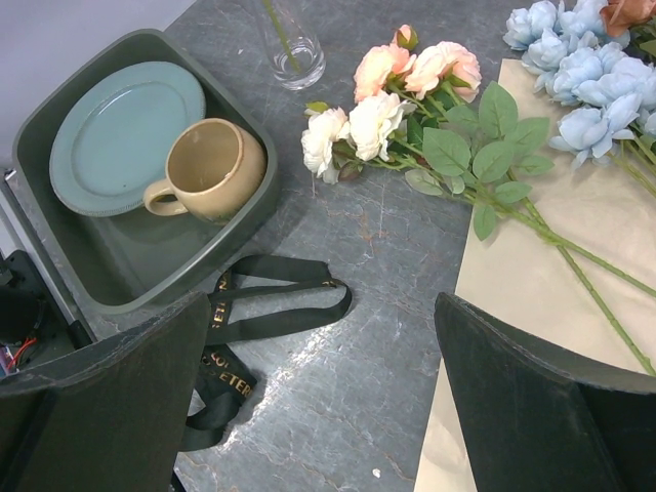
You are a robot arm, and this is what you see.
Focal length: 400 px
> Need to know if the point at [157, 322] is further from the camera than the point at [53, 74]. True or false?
False
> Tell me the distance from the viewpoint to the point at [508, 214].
36.5 centimetres
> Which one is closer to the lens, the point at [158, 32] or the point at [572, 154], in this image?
The point at [572, 154]
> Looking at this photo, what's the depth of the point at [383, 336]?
37.8 centimetres
